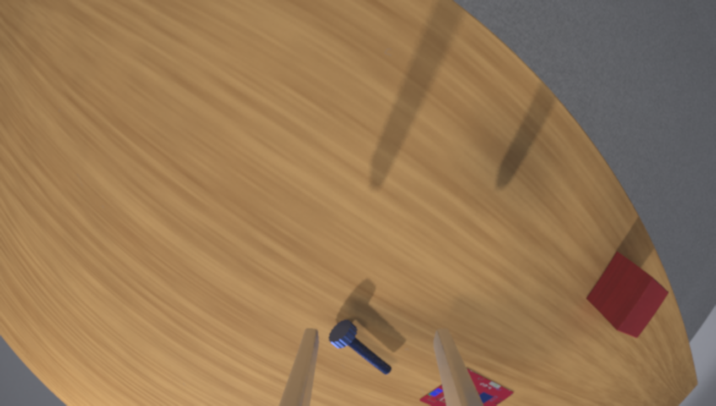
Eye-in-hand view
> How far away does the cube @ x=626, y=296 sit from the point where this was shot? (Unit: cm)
14.8 cm from the camera.
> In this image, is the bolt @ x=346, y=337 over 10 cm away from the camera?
Yes.
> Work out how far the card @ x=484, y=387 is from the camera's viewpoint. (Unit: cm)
21.5 cm.
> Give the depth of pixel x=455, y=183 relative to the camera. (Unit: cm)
15.9 cm.
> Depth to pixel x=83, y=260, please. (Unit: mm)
I'd estimate 179 mm.
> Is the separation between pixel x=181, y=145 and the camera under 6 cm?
No.
